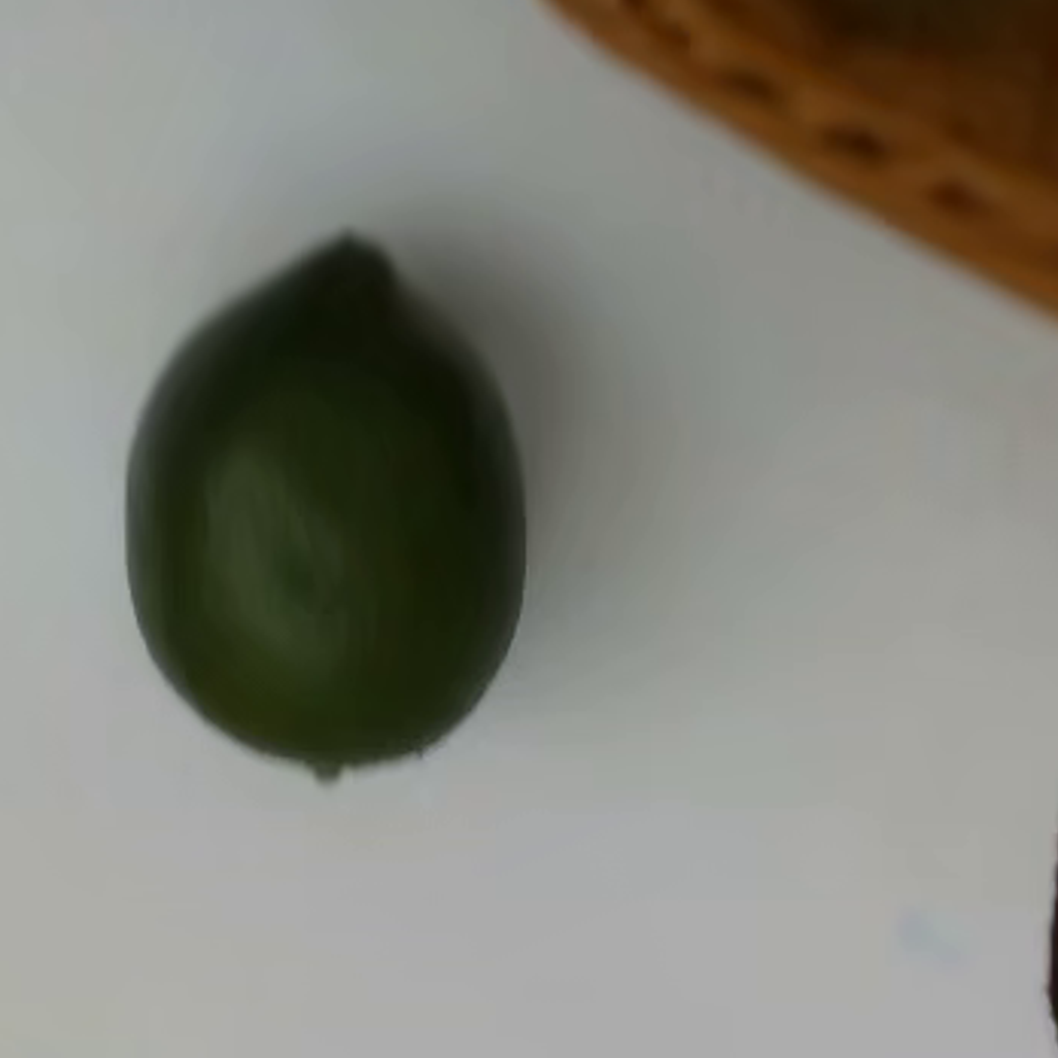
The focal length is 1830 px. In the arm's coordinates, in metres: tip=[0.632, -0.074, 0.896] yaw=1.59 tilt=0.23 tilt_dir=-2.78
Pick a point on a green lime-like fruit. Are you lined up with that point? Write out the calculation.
Green lime-like fruit: at (329, 509)
Where the gripper would land: (399, 482)
Error right in the picture ≈ -0.008 m
Error up in the picture ≈ -0.003 m
Picture right, in the arm's axes = (cos(yaw), sin(yaw)) = (cos(1.59), sin(1.59)) = (-0.019, 1.000)
Picture up, in the arm's axes = (-sin(yaw), cos(yaw)) = (-1.000, -0.019)
Move = error right × picture right + error up × picture up = -0.008 × (-0.019, 1.000) + (-0.003) × (-1.000, -0.019) = (0.003, -0.008) m
New position = tip + move = (0.632, -0.074) + (0.003, -0.008) = (0.635, -0.082) m
Distance to move = √(0.003² + (-0.008)²) = 0.009 m
Lined up (within 0.02 m)? 0.009 < 0.02, so yes
